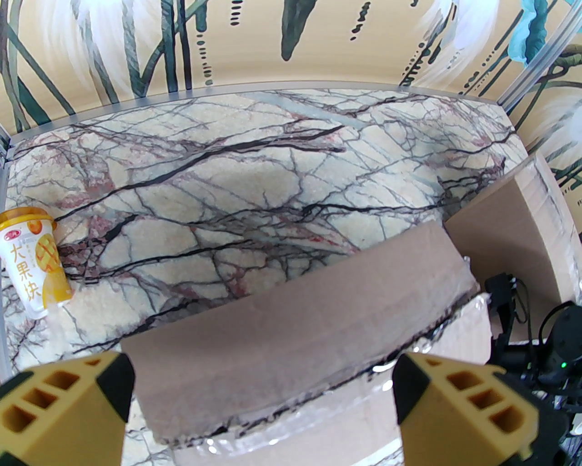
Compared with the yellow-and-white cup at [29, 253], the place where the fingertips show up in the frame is lower.
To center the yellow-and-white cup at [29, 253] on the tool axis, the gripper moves 23.5 cm left and 5.5 cm down.
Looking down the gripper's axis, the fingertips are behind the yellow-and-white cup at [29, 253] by 15.1 cm.
